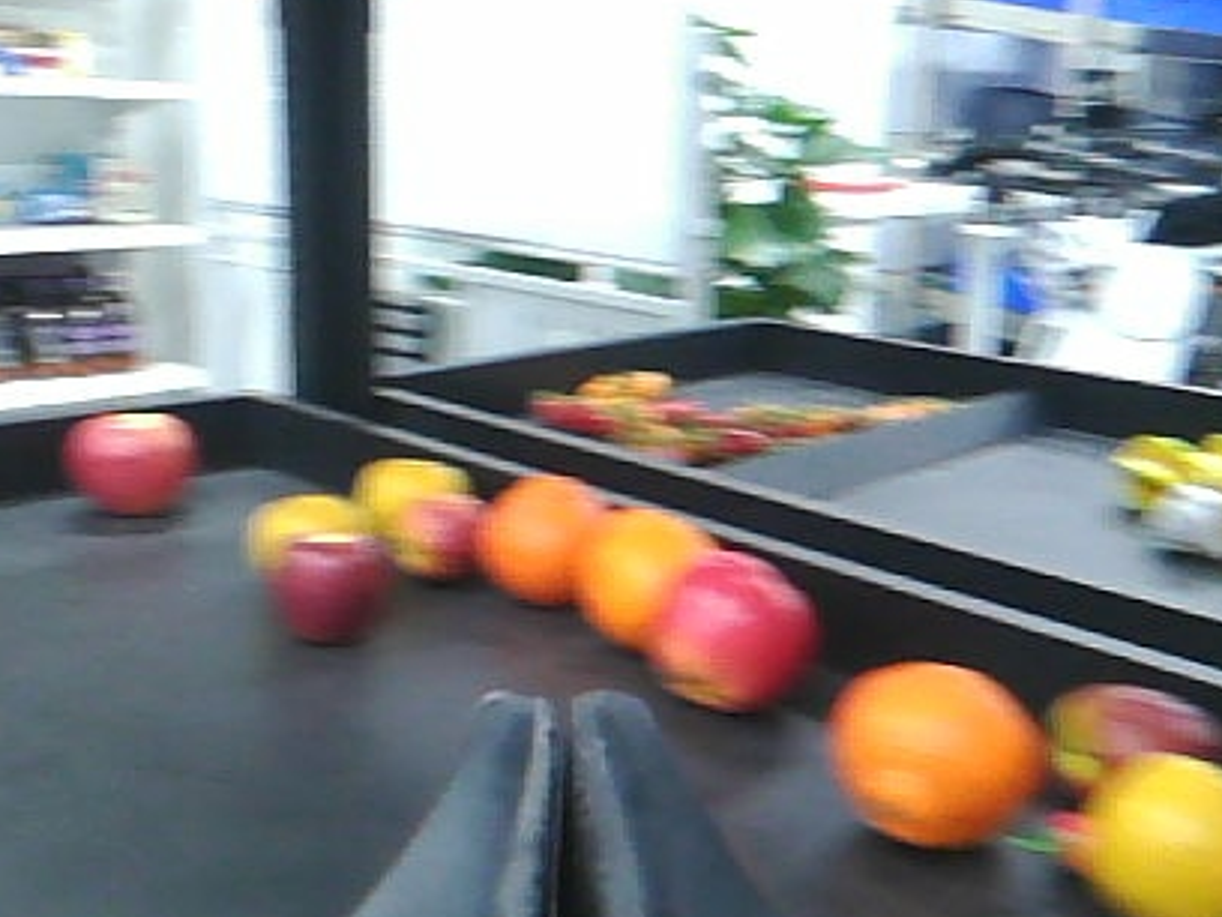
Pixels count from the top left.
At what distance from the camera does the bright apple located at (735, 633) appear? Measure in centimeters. About 85.2 cm
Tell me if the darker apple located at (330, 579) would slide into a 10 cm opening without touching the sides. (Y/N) Y
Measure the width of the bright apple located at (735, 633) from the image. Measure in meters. About 0.091 m
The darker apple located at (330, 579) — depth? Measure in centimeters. About 94.6 cm
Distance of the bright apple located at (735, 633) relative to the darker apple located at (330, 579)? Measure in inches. About 10.4 in
